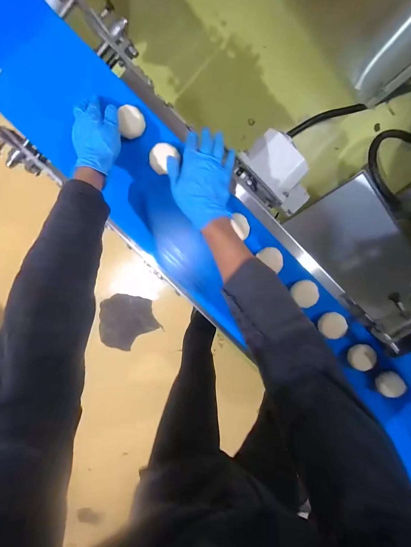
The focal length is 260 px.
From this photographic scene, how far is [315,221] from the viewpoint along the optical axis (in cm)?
103.4

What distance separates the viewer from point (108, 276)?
1294mm

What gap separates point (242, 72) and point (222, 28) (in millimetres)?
174

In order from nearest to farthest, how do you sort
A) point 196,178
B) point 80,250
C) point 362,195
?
point 80,250, point 196,178, point 362,195

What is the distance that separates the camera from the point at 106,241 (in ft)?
4.091

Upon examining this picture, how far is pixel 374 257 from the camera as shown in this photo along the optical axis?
975 mm

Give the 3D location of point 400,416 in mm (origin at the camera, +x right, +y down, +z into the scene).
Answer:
(397, 291, 532)

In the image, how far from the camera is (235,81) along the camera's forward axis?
1.062 metres

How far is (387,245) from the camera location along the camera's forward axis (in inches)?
36.94

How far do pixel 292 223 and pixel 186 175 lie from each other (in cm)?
78.0

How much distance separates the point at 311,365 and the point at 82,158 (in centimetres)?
40.2

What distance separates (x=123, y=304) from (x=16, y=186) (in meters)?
1.037

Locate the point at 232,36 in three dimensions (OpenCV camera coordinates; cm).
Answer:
(10.7, -92.7, 102.2)

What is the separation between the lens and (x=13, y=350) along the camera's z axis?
239 mm

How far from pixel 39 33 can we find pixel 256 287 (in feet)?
1.952

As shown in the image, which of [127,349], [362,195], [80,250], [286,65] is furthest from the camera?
[127,349]

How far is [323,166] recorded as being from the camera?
106.9 cm

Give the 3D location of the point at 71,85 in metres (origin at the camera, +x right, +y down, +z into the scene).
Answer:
(-0.260, -0.366, 0.508)

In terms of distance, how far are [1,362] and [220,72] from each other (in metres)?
1.235

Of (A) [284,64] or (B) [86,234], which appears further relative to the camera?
(A) [284,64]

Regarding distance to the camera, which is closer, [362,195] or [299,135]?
[362,195]

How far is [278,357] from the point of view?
29.8 cm

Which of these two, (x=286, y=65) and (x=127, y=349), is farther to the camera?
(x=127, y=349)
